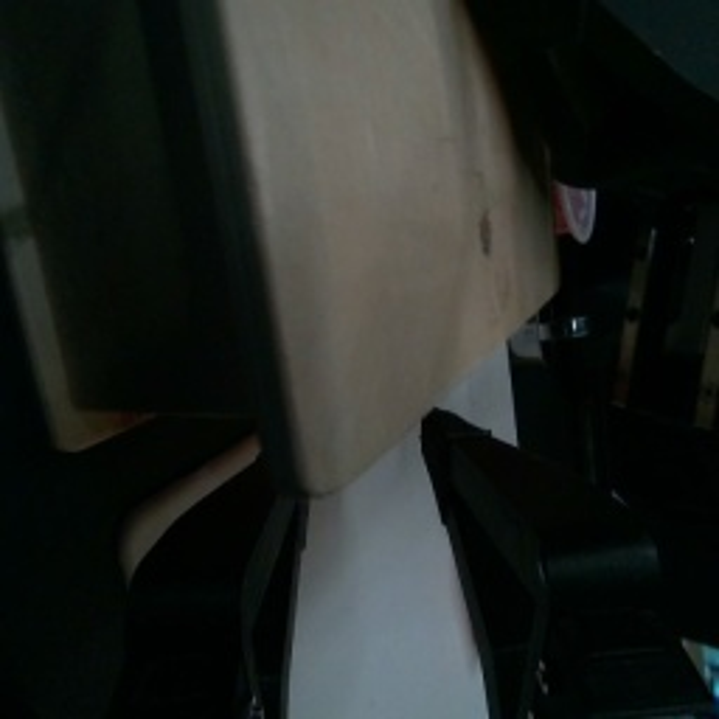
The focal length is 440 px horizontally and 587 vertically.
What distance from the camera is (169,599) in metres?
0.07

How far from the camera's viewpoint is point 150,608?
69 mm

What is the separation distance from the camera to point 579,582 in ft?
0.23

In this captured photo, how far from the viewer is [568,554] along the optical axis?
0.07m

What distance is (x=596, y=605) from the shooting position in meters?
0.07
